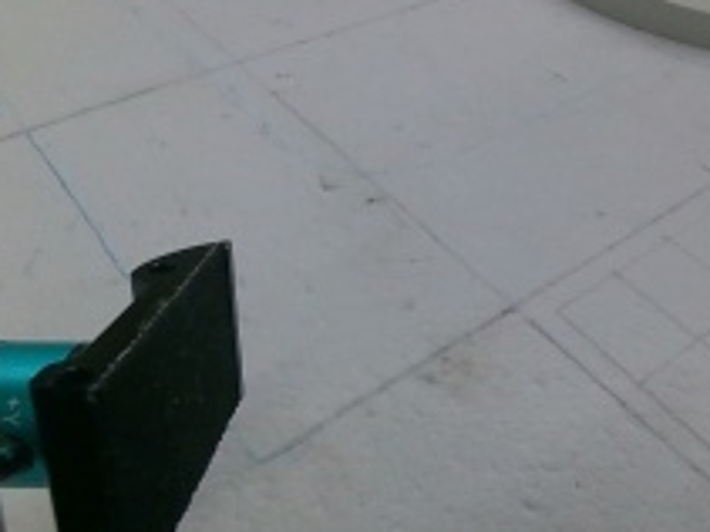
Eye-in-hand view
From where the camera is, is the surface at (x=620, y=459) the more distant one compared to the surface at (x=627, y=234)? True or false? False.
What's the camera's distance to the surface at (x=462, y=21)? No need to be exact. 0.25 metres.
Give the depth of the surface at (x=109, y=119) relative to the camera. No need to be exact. 0.21 metres.
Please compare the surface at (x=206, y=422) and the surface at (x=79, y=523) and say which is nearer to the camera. The surface at (x=79, y=523).
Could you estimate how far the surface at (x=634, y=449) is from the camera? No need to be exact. 0.13 metres.
